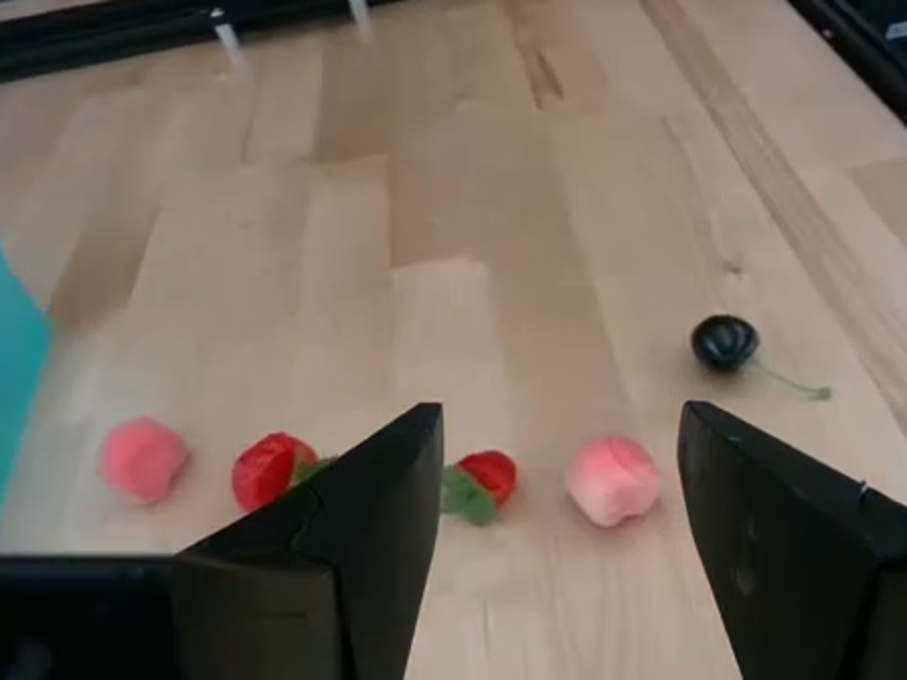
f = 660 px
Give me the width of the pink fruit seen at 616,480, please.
around 3.0cm
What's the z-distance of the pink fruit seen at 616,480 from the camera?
around 21.5cm
